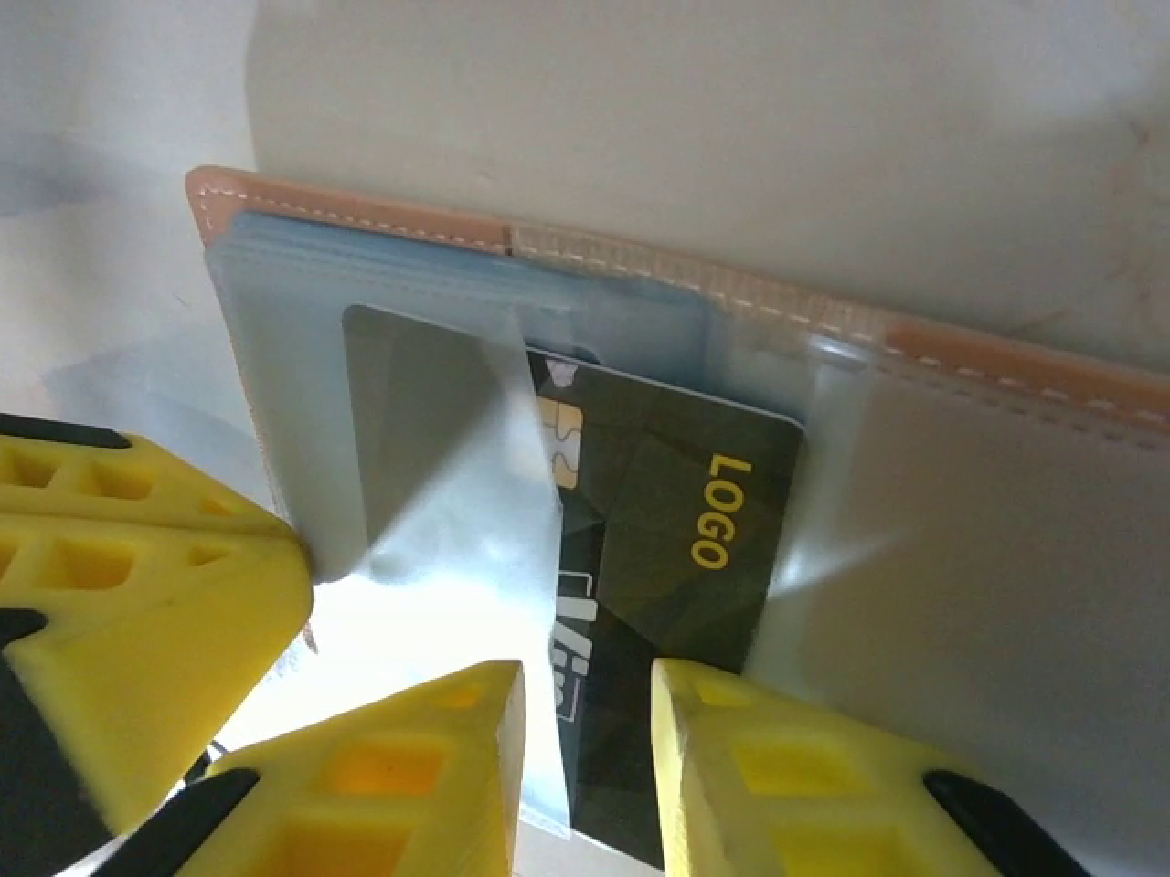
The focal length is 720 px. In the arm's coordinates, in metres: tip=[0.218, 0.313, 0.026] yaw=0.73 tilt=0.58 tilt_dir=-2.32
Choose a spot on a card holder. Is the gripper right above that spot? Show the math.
Card holder: at (969, 598)
Spot straight below the gripper: (601, 683)
Error right in the picture ~ 0.037 m
Error up in the picture ~ 0.027 m
Picture right, in the arm's axes = (cos(yaw), sin(yaw)) = (cos(0.73), sin(0.73)) = (0.745, 0.667)
Picture up, in the arm's axes = (-sin(yaw), cos(yaw)) = (-0.667, 0.745)
Move = error right * picture right + error up * picture up = 0.037 * (0.745, 0.667) + 0.027 * (-0.667, 0.745) = (0.010, 0.045) m
Goal = tip + move = (0.218, 0.313) + (0.010, 0.045) = (0.228, 0.358) m
Length of the move = sqrt(0.010**2 + 0.045**2) = 0.046 m
Lined up (within 0.02 m)? 0.046 >= 0.02, so no
